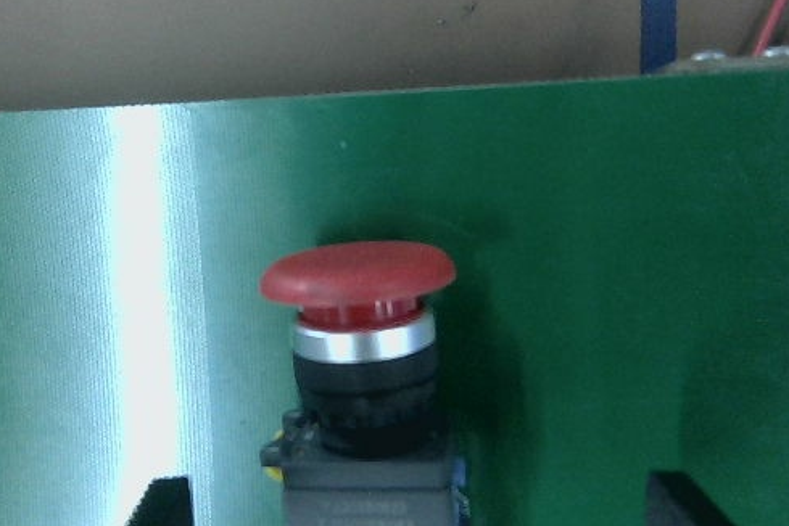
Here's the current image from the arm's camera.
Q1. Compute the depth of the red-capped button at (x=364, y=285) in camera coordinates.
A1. 14.9 cm.

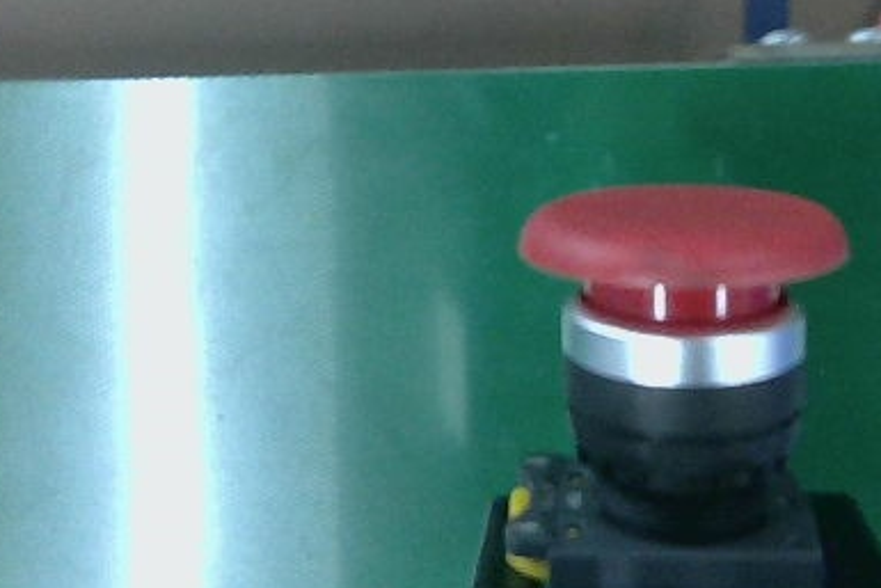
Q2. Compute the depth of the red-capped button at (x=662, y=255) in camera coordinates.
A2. 13.3 cm.

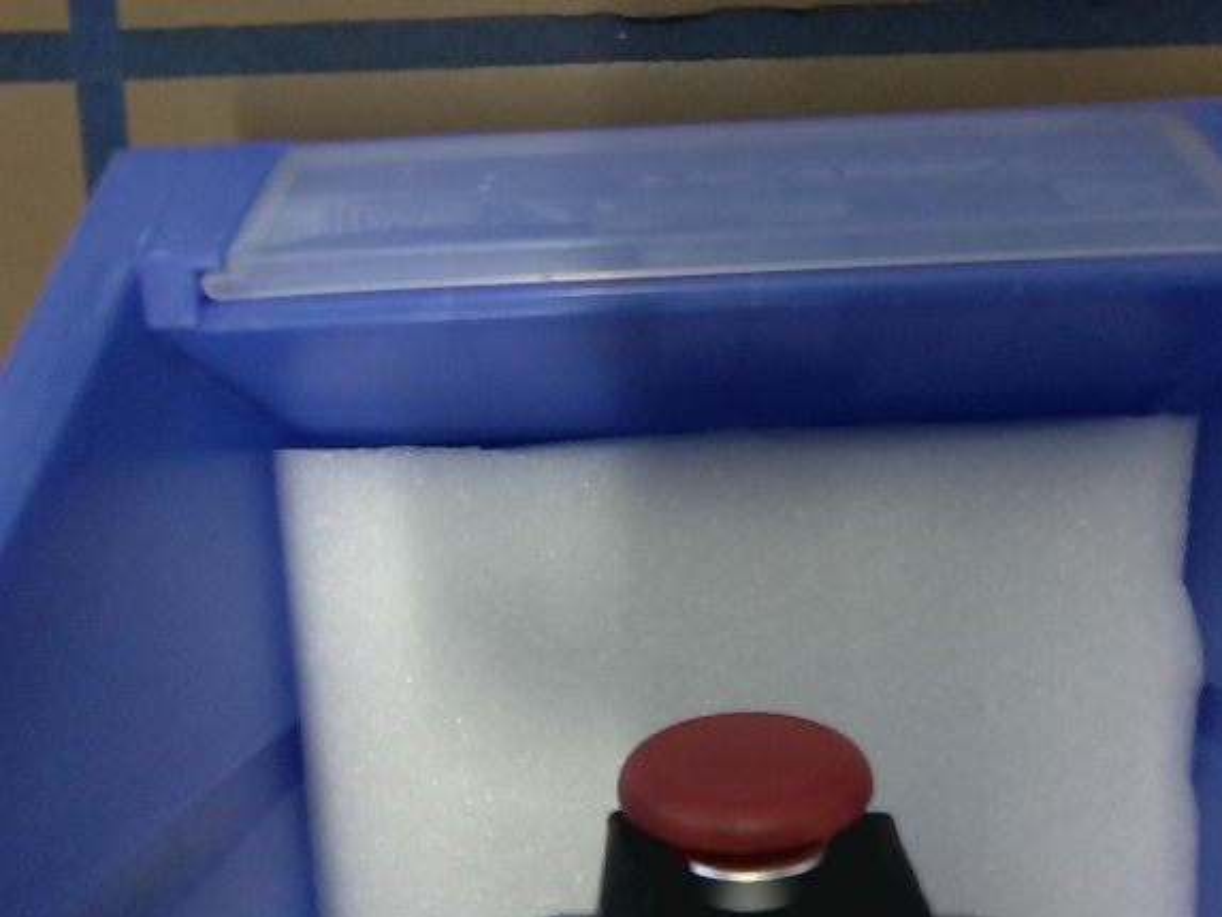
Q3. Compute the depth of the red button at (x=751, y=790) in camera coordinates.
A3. 13.5 cm.

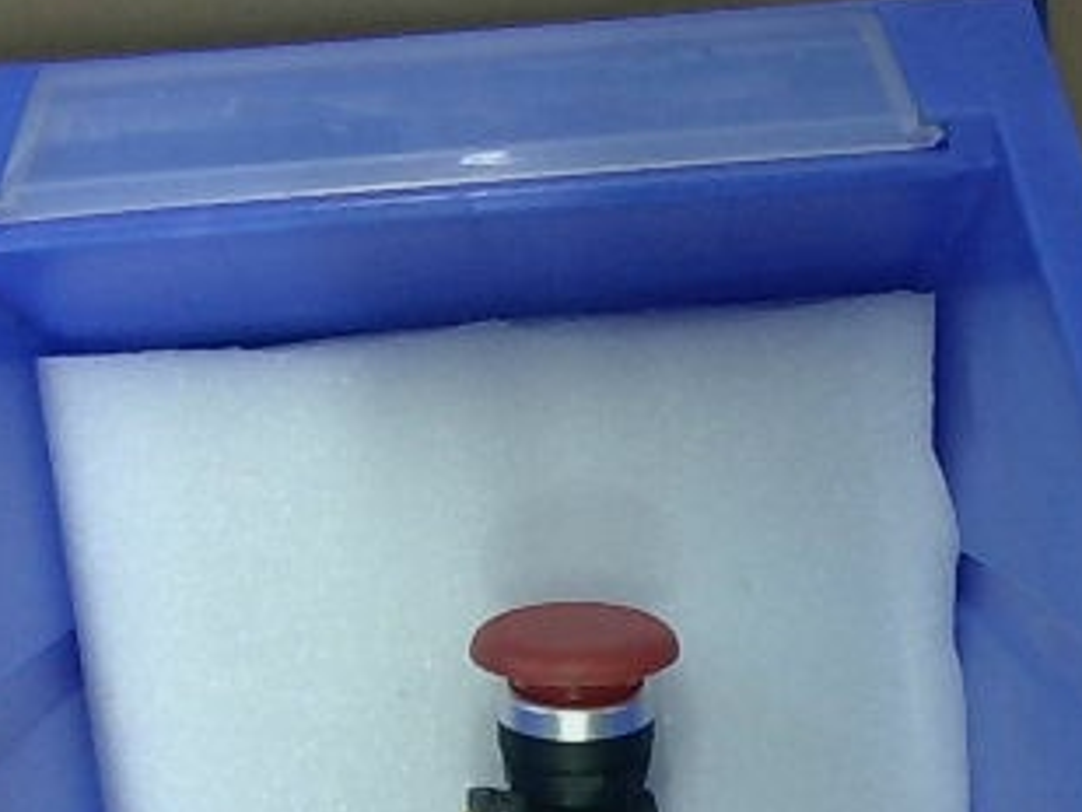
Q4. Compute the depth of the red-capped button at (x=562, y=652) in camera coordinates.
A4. 28.8 cm.

